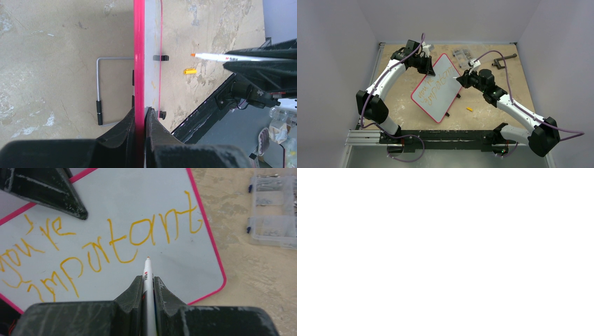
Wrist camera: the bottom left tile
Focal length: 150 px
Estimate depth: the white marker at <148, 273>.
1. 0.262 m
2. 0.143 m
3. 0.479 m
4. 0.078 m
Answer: 2
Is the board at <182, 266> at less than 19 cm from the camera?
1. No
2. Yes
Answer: 1
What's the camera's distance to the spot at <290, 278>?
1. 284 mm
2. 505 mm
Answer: 1
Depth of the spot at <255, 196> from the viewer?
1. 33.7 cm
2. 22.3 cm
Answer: 1
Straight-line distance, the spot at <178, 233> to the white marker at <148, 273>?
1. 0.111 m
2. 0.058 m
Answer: 1
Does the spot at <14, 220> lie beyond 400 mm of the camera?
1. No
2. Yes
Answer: 1
